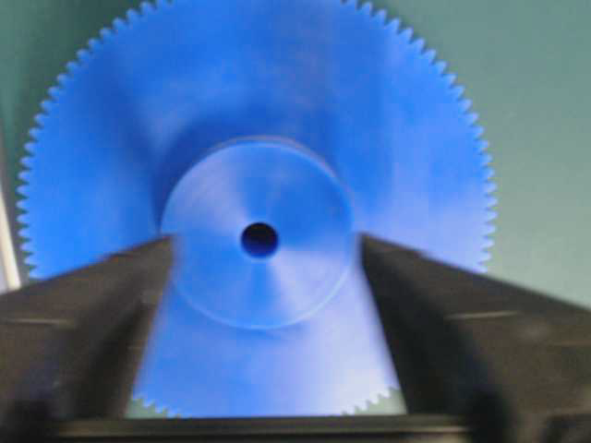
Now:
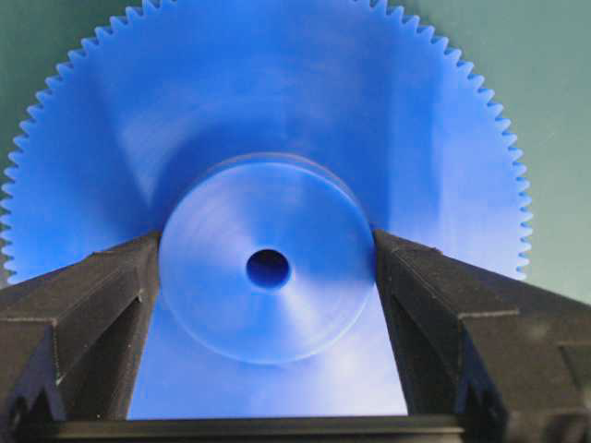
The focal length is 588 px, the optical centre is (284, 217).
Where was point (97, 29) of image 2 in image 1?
[102, 30]
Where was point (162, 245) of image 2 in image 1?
[164, 220]
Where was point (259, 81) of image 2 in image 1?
[249, 71]
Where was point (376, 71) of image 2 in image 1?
[353, 59]
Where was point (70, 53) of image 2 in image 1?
[78, 52]
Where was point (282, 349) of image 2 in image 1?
[277, 315]
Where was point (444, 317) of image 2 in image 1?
on the gripper
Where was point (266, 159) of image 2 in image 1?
[257, 140]
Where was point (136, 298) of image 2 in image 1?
on the gripper
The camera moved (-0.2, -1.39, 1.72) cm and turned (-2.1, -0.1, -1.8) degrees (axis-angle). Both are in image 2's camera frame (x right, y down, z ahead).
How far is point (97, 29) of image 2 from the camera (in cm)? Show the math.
Match in image 1: (102, 30)
Lens distortion: small
Without the rotation = (102, 30) rotated by (2.1, 0.1, 1.8) degrees = (107, 0)
Disparity in y = 0 − 29 = -29 px
Pixels from centre = 0 − 217 = -217 px
Depth = (focal length × move down − pixels from centre × move ahead) ÷ disparity = (588 × (-1.39) − (-217) × 1.72) ÷ (-29) = (-817.32 − (-373.24)) ÷ (-29) = -444.08 ÷ (-29) = 15.3 cm
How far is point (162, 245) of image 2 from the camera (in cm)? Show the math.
Match in image 1: (164, 220)
Lens distortion: small
Without the rotation = (164, 220) rotated by (2.1, 0.1, 1.8) degrees = (165, 195)
Disparity in y = 195 − 245 = -50 px
Pixels from centre = 195 − 217 = -22 px
Depth = (focal length × move down − pixels from centre × move ahead) ÷ disparity = (588 × (-1.39) − (-22) × 1.72) ÷ (-50) = (-817.32 − (-37.84)) ÷ (-50) = -779.48 ÷ (-50) = 15.6 cm
